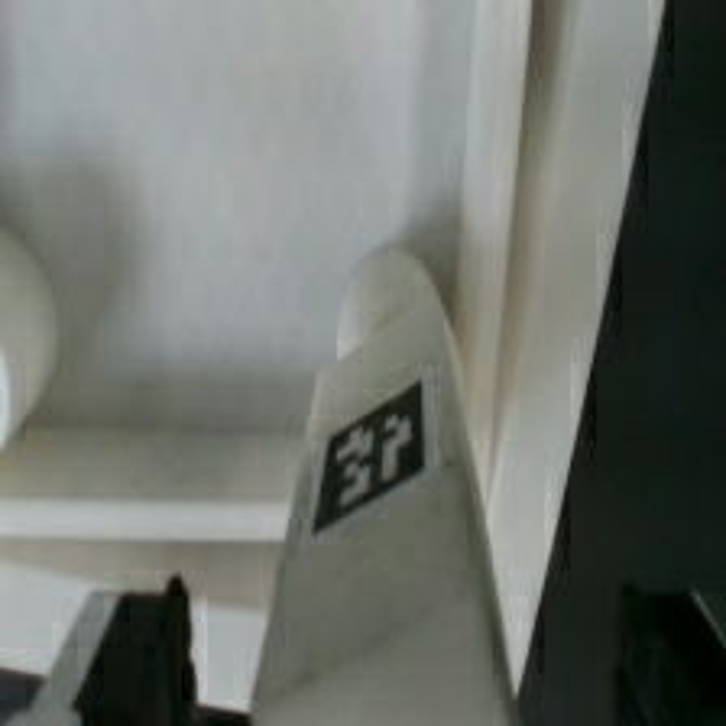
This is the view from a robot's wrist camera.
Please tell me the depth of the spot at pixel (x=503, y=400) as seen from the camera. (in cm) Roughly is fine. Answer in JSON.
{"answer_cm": 14}
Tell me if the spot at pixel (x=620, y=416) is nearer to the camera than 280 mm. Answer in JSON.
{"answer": true}
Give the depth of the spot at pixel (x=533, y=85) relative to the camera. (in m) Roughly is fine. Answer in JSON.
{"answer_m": 0.13}
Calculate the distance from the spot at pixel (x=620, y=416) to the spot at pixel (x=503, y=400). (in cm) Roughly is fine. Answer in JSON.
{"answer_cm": 6}
